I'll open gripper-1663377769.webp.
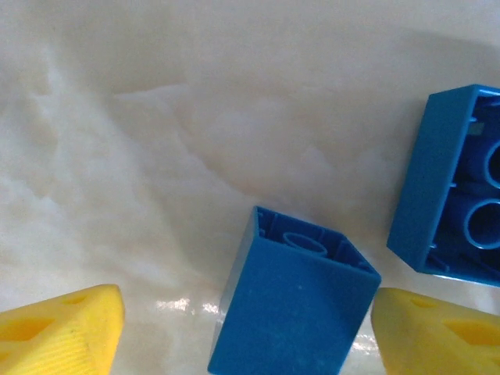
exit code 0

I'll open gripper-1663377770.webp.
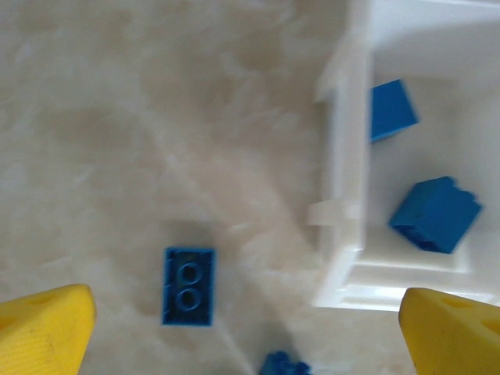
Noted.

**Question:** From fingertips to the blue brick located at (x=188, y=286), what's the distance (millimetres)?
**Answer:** around 115 mm

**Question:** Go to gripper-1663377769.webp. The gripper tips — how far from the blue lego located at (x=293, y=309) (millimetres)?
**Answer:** around 25 mm

